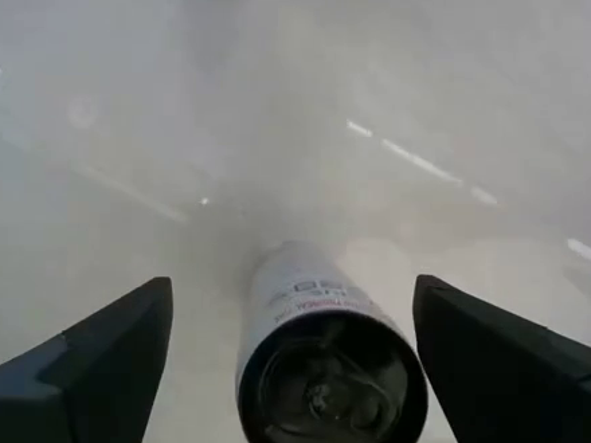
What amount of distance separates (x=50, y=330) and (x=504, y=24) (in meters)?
0.351

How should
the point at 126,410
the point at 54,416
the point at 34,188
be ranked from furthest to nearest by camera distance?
the point at 34,188
the point at 126,410
the point at 54,416

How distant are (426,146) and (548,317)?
0.143 metres

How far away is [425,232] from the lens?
29.2 centimetres

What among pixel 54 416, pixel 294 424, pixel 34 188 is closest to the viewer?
pixel 54 416

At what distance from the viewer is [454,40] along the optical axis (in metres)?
0.281

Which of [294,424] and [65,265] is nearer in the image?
[294,424]

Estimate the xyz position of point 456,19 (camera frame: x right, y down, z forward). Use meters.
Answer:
(0.099, -0.125, 0.280)

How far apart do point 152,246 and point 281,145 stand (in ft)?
0.345

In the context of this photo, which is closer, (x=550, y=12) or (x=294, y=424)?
(x=294, y=424)

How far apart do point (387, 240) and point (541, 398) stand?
0.226 meters

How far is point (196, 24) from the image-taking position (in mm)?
266

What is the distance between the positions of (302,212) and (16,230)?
0.610 ft

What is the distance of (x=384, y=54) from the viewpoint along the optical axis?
0.278 metres

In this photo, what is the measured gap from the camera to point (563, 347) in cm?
7.2

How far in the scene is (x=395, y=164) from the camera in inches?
11.26

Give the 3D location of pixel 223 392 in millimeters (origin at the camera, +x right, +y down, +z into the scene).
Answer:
(-49, 115, 289)

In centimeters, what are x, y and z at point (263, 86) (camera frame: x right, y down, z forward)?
(-2.0, -8.4, 27.3)

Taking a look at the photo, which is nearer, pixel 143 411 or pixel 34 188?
pixel 143 411

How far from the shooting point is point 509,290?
0.986 ft

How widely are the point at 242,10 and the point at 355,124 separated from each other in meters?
0.099

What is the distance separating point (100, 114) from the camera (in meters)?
0.266

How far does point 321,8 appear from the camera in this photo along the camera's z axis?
27.4 cm
